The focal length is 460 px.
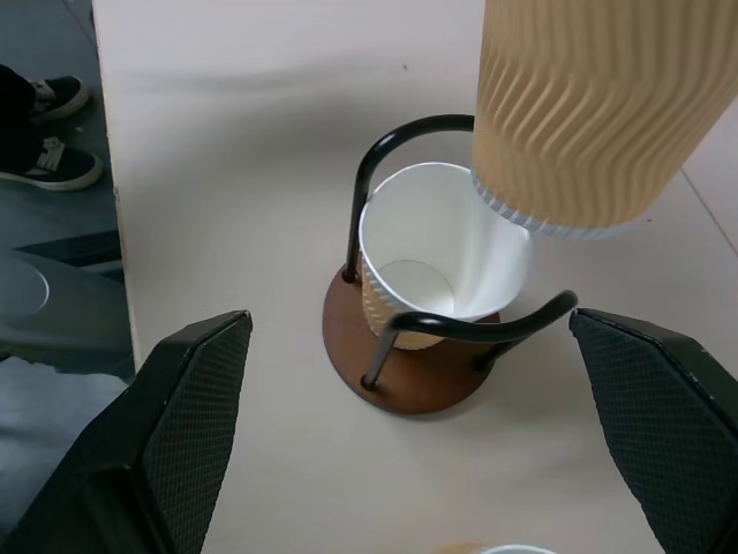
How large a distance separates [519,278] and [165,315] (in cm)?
20.1

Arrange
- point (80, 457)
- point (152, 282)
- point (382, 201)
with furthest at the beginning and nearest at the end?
point (152, 282)
point (382, 201)
point (80, 457)

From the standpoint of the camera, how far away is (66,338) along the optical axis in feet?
1.426

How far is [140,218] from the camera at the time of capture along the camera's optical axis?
29.5 cm

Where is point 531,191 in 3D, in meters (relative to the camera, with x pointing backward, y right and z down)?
(-0.131, 0.049, -0.025)

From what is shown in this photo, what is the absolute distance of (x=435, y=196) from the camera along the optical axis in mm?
218

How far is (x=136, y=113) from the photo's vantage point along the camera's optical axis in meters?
0.327

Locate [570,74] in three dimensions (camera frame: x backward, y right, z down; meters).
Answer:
(-0.097, 0.045, -0.044)

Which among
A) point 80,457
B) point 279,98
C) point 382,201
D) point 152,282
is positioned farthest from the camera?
point 279,98

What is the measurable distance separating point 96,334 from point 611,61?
50.7 cm

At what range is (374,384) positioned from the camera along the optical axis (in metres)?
0.252

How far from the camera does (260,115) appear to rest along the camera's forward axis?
1.088ft

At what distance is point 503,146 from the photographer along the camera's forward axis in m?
0.129

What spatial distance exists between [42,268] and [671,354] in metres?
0.501

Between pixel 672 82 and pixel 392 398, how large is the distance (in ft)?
0.663

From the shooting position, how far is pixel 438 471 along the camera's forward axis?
0.247 metres

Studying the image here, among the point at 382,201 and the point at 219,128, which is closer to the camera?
the point at 382,201

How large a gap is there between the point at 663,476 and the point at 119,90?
38.7cm

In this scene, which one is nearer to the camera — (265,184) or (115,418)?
(115,418)

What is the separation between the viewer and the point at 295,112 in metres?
0.335

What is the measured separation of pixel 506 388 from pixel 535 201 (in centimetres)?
16.2

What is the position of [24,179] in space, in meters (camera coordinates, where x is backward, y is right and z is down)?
(-1.206, -0.906, -0.261)

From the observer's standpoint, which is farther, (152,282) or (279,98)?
(279,98)
